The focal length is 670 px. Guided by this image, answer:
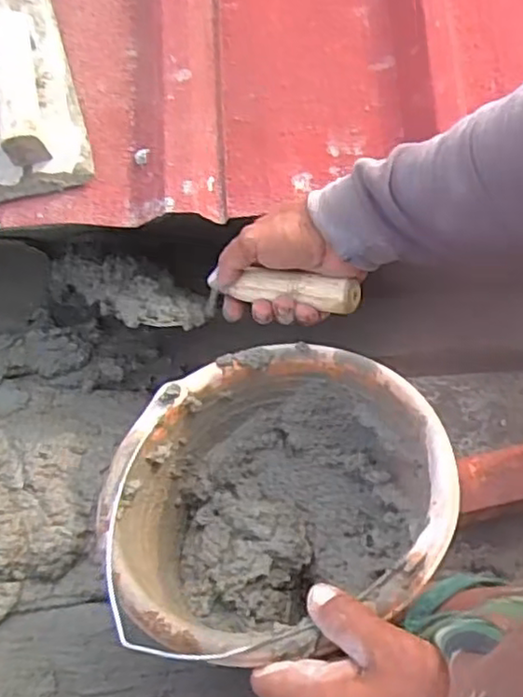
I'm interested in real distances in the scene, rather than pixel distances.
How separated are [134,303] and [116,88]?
0.201 m

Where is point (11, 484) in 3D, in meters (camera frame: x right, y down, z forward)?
(-0.234, 0.127, 0.644)

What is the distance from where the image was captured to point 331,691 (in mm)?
372

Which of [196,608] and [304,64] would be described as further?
[304,64]

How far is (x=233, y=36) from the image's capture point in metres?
0.647

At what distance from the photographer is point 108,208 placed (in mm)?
593

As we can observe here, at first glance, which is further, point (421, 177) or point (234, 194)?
point (234, 194)

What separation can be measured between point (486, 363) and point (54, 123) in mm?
533

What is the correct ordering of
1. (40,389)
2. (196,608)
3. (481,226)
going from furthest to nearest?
1. (40,389)
2. (196,608)
3. (481,226)

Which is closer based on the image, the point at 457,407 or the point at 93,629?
the point at 93,629

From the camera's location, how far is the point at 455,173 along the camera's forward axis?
0.423 meters

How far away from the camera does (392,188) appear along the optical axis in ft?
1.547

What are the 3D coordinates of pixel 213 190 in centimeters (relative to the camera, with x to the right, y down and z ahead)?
(-4.3, -14.2, 59.8)

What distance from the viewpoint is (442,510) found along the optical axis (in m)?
0.469

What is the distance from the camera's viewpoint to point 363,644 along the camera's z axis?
38.1 cm

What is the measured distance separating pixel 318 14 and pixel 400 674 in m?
0.592

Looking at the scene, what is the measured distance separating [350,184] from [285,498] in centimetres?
27.5

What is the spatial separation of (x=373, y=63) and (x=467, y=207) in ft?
0.982

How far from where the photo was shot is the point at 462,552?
69.0cm

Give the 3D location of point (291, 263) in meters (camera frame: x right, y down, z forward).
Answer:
(0.025, -0.072, 0.556)

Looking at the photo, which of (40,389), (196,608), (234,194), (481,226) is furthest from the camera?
(40,389)

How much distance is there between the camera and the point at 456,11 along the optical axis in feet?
2.176

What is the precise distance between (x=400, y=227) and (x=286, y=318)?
14.4cm
